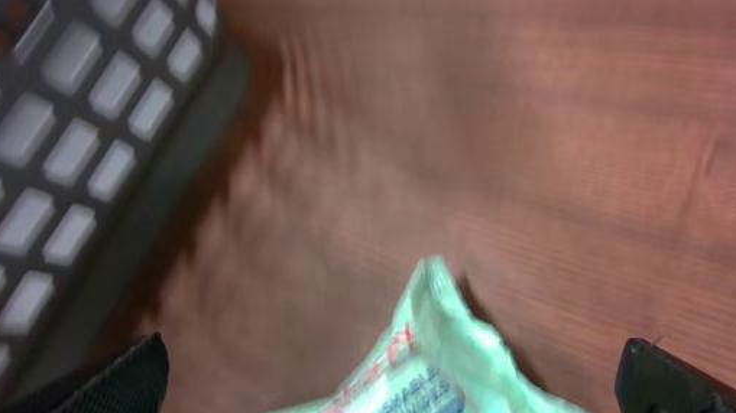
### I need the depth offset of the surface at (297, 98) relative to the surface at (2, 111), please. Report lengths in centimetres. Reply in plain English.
Depth-wise, the surface at (297, 98) exceeds the surface at (2, 111) by 8.9 centimeters.

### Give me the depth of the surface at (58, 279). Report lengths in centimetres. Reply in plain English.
Looking through the camera, the surface at (58, 279) is about 23.5 centimeters away.

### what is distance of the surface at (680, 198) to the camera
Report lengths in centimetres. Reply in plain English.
The scene depth at the surface at (680, 198) is 17.0 centimeters.

